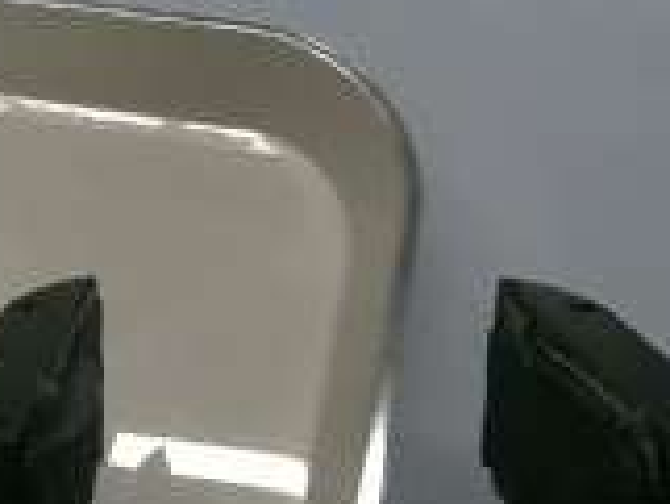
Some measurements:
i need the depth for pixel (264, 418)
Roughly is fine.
That's 0.13 meters.

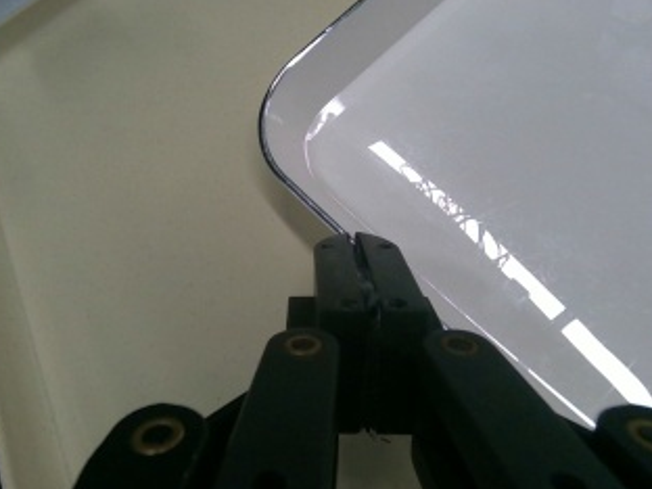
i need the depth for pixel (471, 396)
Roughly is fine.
That's 0.06 meters.

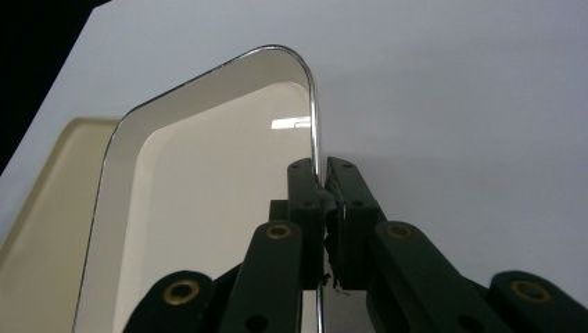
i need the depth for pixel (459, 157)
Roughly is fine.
That's 0.14 meters.

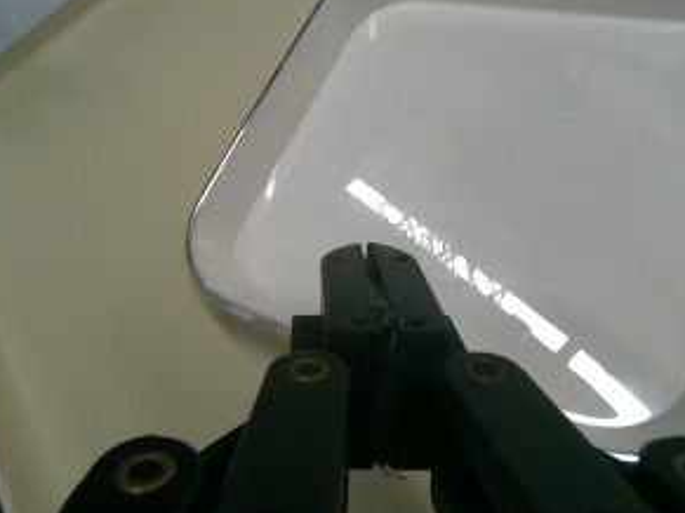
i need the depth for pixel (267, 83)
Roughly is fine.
That's 0.21 meters.

